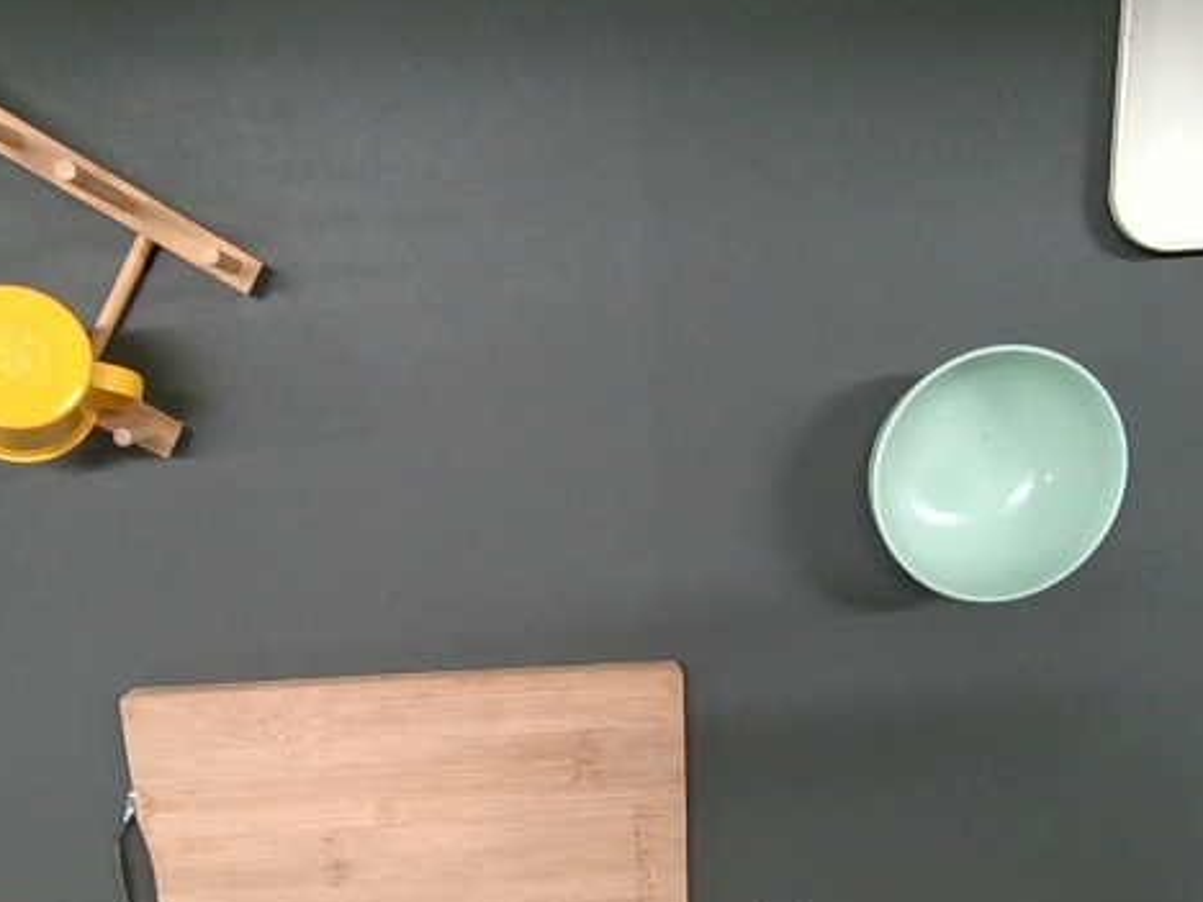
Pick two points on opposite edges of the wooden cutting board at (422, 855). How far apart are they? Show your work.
Real span ≈ 32.4 cm
Edges: (155, 869), (684, 843)
Span in the image = √((684 − 155)² + (869 − 843)²) = 530 px
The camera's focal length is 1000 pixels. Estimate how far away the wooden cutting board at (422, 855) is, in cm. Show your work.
Depth = focal length × real span ÷ span in the image = 1000 × 32.4 ÷ 530 = 61.1 cm
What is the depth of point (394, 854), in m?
0.61
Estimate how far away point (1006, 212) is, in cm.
54.1
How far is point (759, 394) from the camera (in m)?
0.56
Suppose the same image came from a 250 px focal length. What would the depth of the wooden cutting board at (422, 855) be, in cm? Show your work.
Depth = focal length × real span ÷ span in the image = 250 × 32.4 ÷ 530 = 15.3 cm
